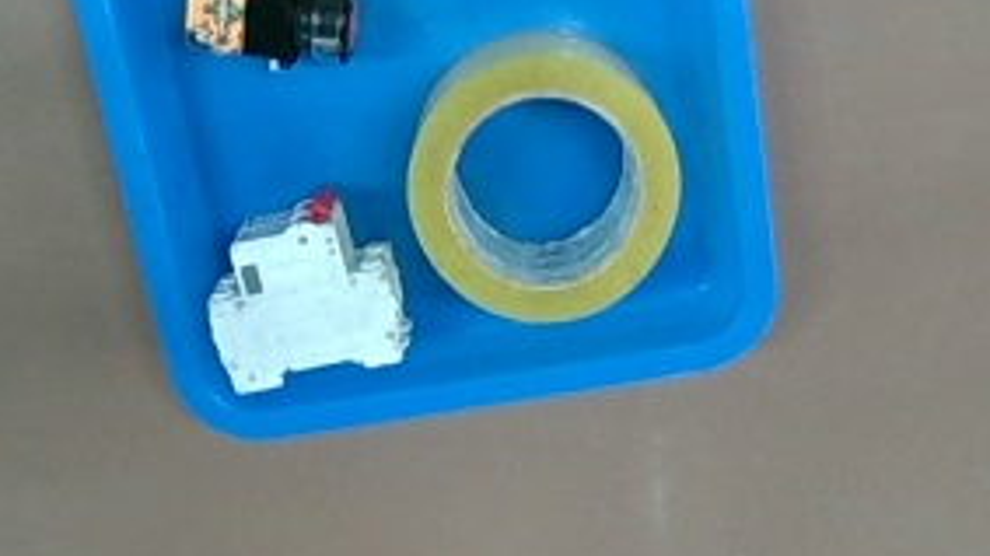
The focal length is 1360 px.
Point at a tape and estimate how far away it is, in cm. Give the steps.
Location: (568, 278)
Edges: (545, 33), (545, 323)
Span in the image = 323 - 33 = 290 px
True span ≈ 12.0 cm
Depth = focal length × true span / span in the image = 1360 × 12.0 / 290 = 56.3 cm
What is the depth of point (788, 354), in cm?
62.6
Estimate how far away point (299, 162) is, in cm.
59.2
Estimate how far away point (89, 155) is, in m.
0.588
